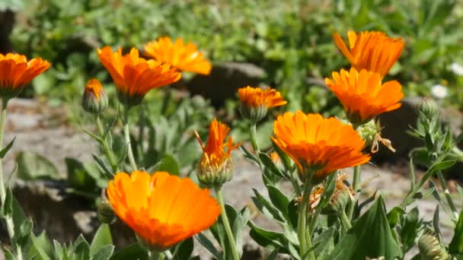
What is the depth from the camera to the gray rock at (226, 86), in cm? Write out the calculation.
Edges: (186, 87), (266, 74)
True size across the line of sight ≈ 10.9 cm
Size in pixels = √((266 - 186)² + (87 - 74)²) = 81 px
Focal length ≈ 1480 px
Distance from the camera = focal length · true size / size in pixels = 1480 · 10.9 / 81 = 199.2 cm
